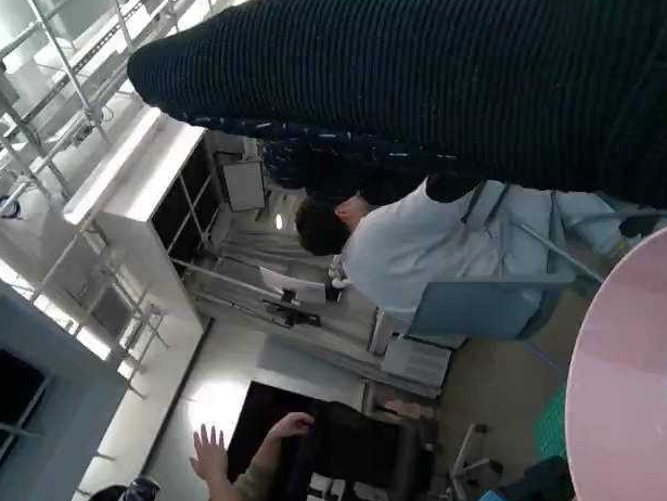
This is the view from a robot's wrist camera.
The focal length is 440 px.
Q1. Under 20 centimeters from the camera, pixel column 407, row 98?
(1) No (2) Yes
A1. (2)

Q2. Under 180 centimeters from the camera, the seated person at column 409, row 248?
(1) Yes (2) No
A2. (1)

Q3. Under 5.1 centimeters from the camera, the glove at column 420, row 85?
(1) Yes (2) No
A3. (2)

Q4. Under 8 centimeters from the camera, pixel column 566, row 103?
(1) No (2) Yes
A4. (2)

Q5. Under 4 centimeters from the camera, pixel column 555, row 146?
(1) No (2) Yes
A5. (1)

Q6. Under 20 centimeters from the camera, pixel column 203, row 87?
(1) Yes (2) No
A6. (1)

